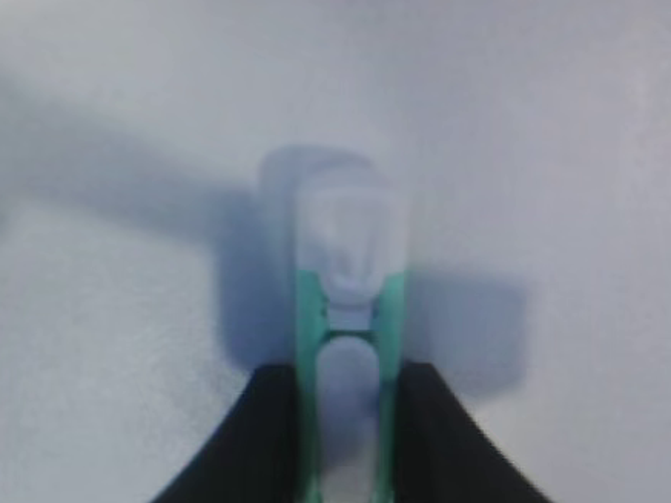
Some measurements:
Prompt: From where this photo was taken, how far away is pixel (616, 23)? Use a full sentence.
Response: By my estimate, pixel (616, 23) is 4.0 in from the camera.

Prompt: From where this photo was taken, how far away is pixel (115, 336)? Use a full sentence.
Response: By my estimate, pixel (115, 336) is 4.5 in from the camera.

Prompt: From where this photo was taken, how far away is pixel (283, 404)? Use a full sentence.
Response: By my estimate, pixel (283, 404) is 4.0 in from the camera.

Prompt: From where this photo was taken, how far away is pixel (246, 229)? Use a full sentence.
Response: By my estimate, pixel (246, 229) is 4.3 in from the camera.

Prompt: From where this photo was taken, how far away is pixel (403, 163)? Use a full sentence.
Response: By my estimate, pixel (403, 163) is 4.2 in from the camera.

